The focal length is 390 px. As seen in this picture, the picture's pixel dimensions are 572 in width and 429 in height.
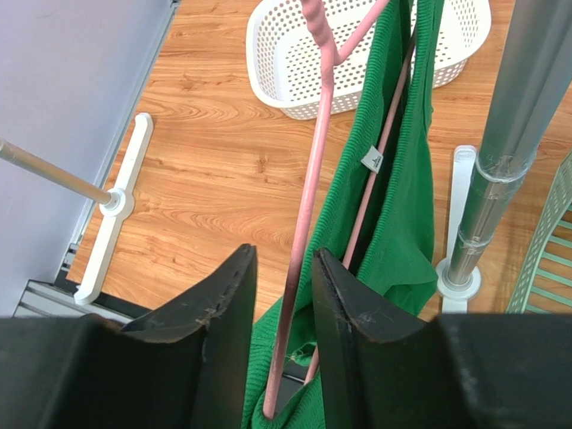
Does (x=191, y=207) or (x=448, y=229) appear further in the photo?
(x=191, y=207)

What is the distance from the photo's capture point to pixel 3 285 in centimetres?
69.7

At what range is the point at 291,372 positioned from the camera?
542 mm

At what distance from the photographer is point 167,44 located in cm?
82.7

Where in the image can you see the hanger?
(315, 152)

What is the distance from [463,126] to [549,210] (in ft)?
0.586

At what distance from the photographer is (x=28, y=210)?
2.331 ft

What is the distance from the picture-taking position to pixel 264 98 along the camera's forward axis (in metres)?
0.592

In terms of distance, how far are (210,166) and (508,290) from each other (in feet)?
1.652

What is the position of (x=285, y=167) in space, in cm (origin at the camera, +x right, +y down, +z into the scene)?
(-0.1, -7.9, 64.5)

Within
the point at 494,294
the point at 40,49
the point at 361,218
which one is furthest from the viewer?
the point at 40,49

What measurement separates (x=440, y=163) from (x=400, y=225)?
344 millimetres

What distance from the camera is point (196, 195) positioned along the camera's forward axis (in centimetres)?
68.3

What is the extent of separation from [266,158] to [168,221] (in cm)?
20.8

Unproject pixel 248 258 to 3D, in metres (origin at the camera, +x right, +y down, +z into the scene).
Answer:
(-0.012, 0.015, 0.128)

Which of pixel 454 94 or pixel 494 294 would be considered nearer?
pixel 494 294

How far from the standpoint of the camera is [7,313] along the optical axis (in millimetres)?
715

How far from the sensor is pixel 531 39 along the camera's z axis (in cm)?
9.8
